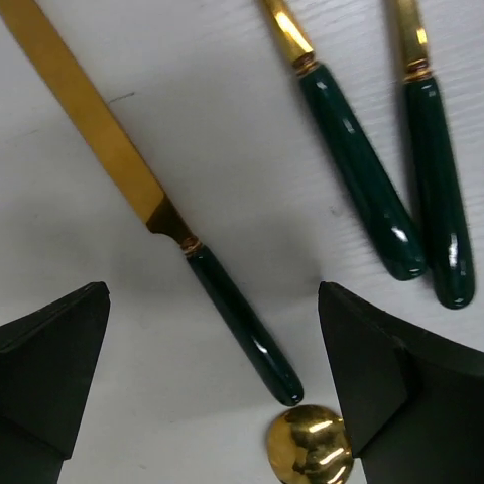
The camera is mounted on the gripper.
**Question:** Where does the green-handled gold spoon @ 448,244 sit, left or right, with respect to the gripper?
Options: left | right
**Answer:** right

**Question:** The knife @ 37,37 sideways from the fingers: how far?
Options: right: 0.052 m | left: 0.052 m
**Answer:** left: 0.052 m

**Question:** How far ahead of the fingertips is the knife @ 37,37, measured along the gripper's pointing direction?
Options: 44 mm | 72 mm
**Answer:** 44 mm

